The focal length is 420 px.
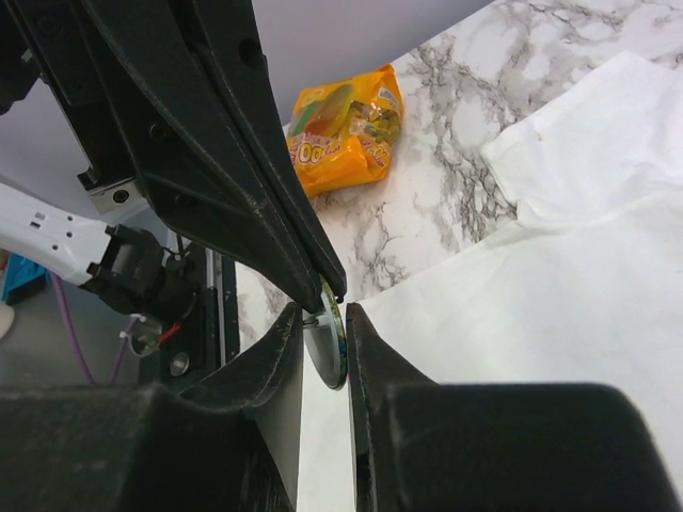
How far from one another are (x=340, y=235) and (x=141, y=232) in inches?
9.21

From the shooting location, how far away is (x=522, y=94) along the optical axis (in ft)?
1.572

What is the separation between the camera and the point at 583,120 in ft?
1.388

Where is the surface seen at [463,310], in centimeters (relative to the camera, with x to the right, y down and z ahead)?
(11.1, 4.9, 38.9)

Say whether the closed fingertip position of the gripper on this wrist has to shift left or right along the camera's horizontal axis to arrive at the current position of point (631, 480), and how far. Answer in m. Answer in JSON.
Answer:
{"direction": "right", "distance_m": 0.026}

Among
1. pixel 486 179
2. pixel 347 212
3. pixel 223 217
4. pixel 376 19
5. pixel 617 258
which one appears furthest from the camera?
pixel 376 19

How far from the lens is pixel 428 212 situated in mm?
462

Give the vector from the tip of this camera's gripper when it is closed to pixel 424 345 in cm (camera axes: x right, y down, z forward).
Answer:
(8.0, 6.1, 24.1)

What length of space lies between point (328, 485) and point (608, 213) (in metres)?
0.346

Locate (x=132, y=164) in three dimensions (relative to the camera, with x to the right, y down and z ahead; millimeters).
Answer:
(-80, -35, 158)

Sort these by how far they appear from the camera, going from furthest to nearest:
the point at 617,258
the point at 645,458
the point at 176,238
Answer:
the point at 176,238 → the point at 617,258 → the point at 645,458

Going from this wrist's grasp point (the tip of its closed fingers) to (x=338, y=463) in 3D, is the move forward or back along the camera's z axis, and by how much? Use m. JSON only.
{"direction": "forward", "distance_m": 0.227}

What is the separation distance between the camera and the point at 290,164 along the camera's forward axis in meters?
0.133

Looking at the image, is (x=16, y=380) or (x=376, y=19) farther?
(x=16, y=380)

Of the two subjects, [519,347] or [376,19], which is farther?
[376,19]

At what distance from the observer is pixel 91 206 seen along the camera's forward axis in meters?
0.767

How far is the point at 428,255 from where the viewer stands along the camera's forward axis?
43.7 cm

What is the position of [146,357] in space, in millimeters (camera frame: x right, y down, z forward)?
(-265, 134, 559)

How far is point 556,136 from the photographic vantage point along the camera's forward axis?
1.407 feet

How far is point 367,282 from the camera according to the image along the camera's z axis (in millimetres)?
456

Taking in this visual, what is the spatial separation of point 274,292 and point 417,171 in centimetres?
22.6

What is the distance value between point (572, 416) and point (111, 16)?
13.0 centimetres

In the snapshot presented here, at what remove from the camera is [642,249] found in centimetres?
34.0

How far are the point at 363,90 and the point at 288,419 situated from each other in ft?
1.583

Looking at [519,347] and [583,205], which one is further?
[583,205]

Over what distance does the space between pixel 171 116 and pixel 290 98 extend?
59.2cm

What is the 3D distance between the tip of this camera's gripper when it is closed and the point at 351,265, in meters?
0.329
